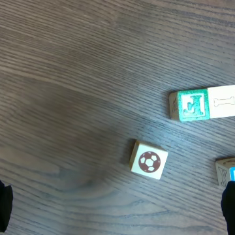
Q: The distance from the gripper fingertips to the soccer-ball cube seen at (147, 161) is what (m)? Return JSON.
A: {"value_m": 0.123}
